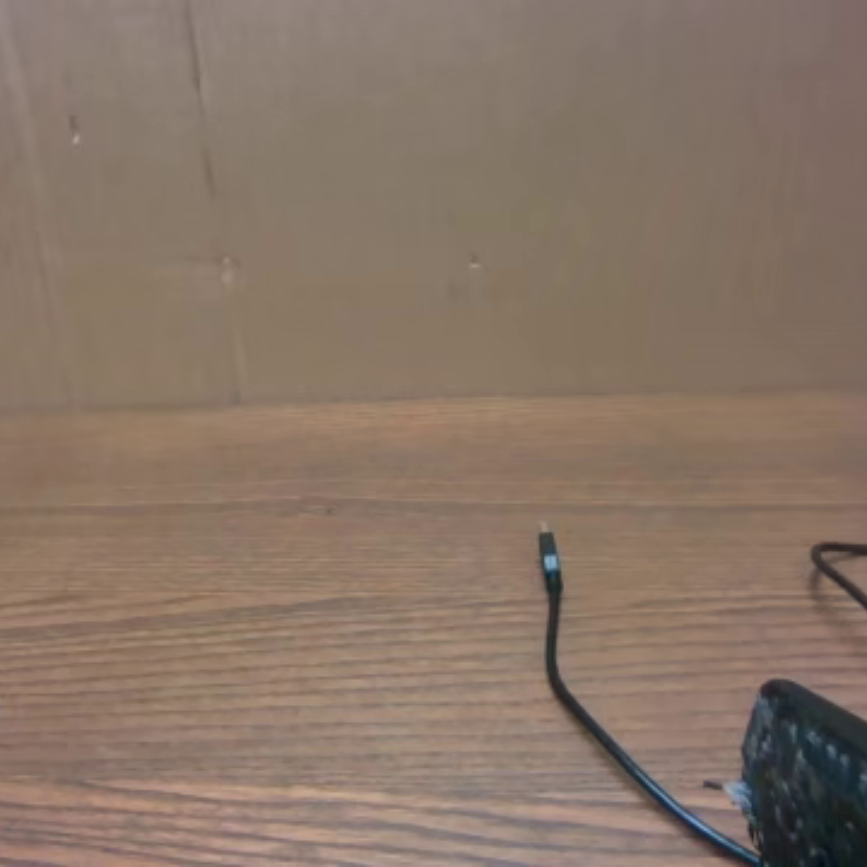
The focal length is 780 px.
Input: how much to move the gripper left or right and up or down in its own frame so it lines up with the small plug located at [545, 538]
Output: Right by 3.8 in, down by 6.5 in.
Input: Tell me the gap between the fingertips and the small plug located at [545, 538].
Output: About 14.0 in.
